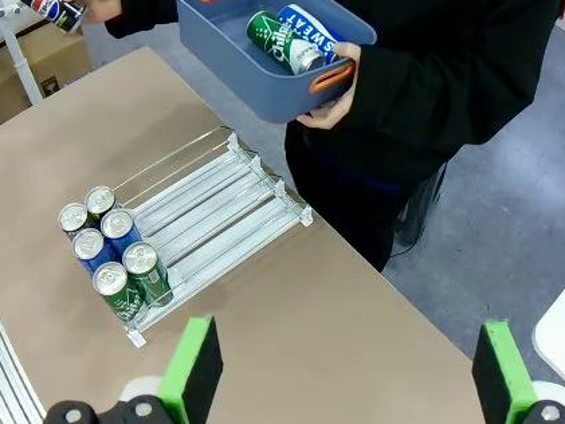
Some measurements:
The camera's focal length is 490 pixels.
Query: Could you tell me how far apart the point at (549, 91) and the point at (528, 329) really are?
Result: 145 centimetres
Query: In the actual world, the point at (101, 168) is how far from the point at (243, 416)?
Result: 56 centimetres
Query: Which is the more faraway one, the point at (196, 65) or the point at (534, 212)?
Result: The point at (196, 65)
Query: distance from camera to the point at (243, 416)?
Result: 69 centimetres
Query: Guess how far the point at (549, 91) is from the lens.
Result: 236 centimetres
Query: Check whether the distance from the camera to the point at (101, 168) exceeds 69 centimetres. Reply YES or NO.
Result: YES
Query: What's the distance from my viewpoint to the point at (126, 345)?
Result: 75 centimetres
